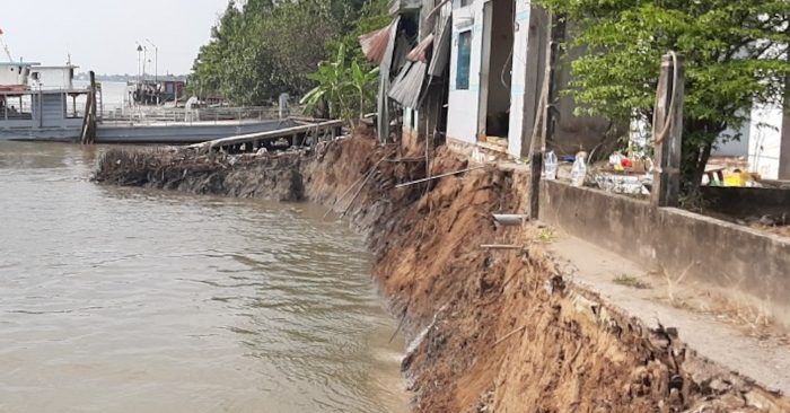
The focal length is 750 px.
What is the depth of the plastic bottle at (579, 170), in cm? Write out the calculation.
Endpoints: (583, 150), (575, 186)
True span ~ 41.7 cm
Apparent span = sqrt((583 - 575)**2 + (186 - 150)**2) = 37 px
Depth = focal length * true span / apparent span = 750 * 41.7 / 37 = 845.3 cm
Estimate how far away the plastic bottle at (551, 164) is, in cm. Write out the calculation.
Endpoints: (551, 149), (549, 180)
True span ~ 36.8 cm
Apparent span = sqrt((551 - 549)**2 + (180 - 149)**2) = 31 px
Depth = focal length * true span / apparent span = 750 * 36.8 / 31 = 890.3 cm
